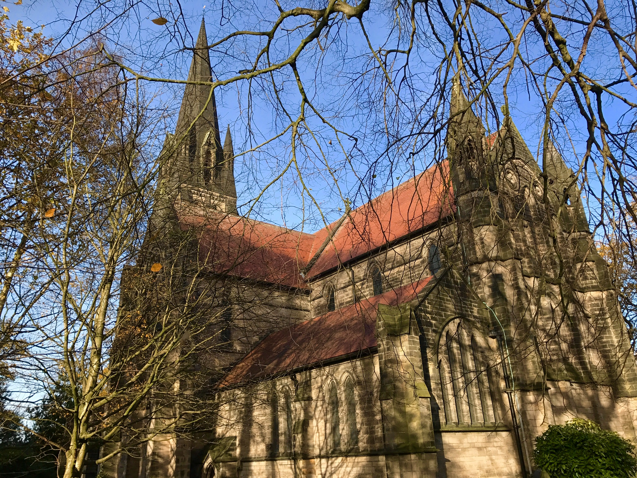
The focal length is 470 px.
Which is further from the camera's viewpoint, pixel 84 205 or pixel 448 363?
pixel 448 363

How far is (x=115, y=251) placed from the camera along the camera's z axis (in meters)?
8.05

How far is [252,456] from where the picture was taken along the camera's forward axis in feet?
52.0

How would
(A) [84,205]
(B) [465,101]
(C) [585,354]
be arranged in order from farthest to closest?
(C) [585,354] → (A) [84,205] → (B) [465,101]

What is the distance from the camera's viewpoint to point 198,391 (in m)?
16.5

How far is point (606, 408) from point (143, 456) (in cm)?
1525

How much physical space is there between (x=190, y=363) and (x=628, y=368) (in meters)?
12.8

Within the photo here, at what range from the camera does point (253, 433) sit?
53.1ft

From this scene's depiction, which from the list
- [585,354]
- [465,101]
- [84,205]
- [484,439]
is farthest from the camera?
[585,354]

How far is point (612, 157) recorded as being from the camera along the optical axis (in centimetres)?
296

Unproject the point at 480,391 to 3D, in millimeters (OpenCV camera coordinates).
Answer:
(4552, 4299, 13227)

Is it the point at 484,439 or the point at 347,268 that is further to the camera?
the point at 484,439

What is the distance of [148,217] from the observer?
6168 mm

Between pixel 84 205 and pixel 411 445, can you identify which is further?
pixel 411 445

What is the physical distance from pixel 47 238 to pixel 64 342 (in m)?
1.74

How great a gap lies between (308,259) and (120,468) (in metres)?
12.6

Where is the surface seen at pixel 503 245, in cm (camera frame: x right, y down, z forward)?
(604, 20, 1536)

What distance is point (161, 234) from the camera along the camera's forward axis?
438 inches

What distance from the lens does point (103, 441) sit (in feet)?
26.6

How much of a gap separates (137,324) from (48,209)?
150 inches

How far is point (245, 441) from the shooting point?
53.5 feet

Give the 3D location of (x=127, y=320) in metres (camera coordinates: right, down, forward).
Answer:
(-3.91, 1.66, 9.62)

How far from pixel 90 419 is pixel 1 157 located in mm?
5960
